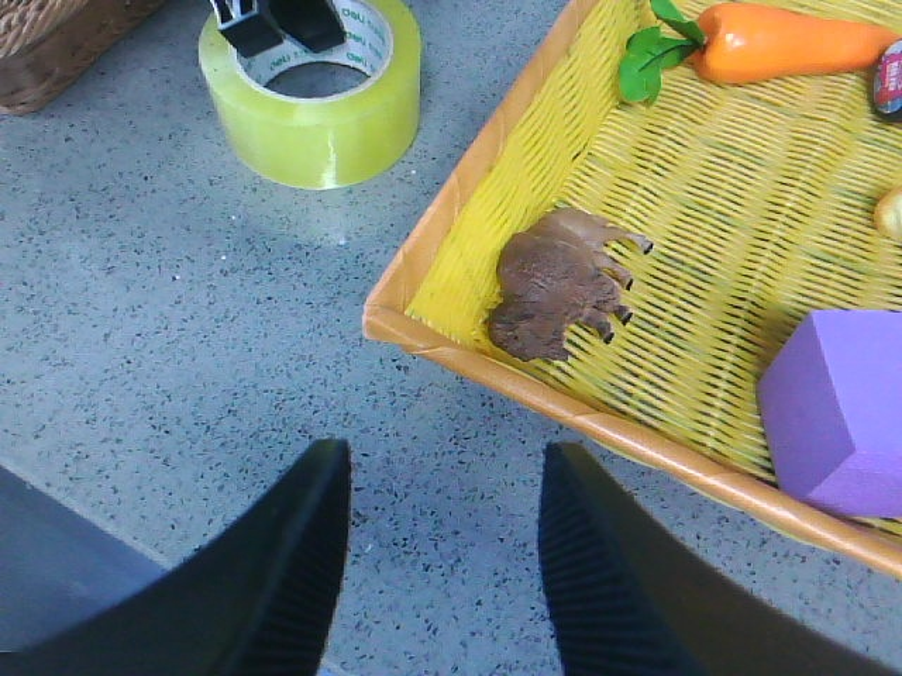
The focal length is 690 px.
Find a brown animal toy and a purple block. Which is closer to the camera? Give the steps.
Brown animal toy: at (558, 278), depth ≈ 29.2 cm
Purple block: at (832, 387), depth ≈ 24.8 cm
Comparison: 24.8 < 29.2
Answer: purple block
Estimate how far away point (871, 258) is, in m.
0.351
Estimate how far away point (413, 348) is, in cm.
23.2
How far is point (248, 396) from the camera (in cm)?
30.6
